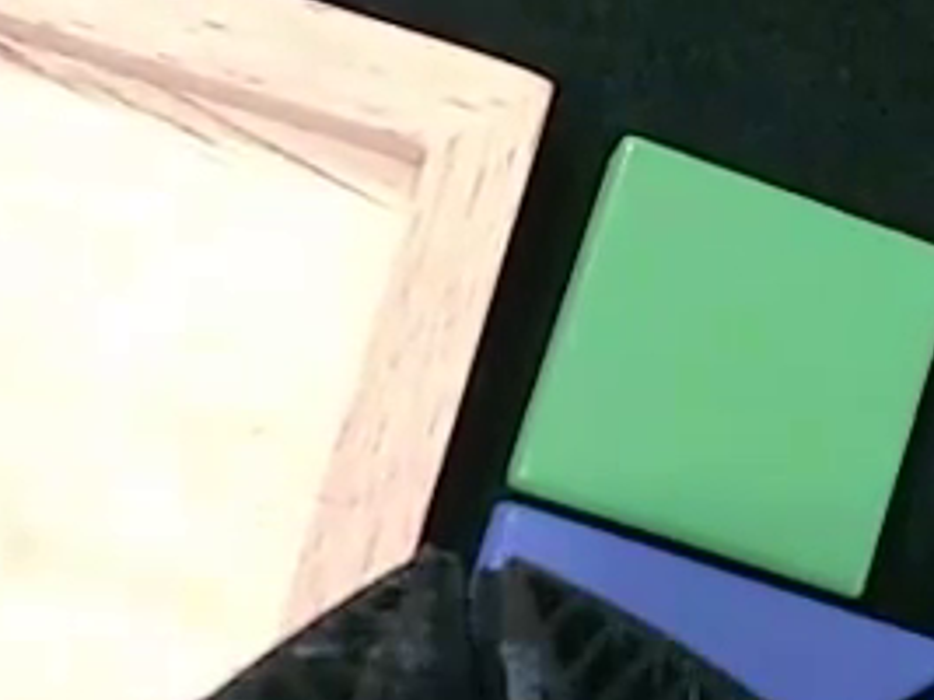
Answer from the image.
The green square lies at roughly 6 inches from the camera.
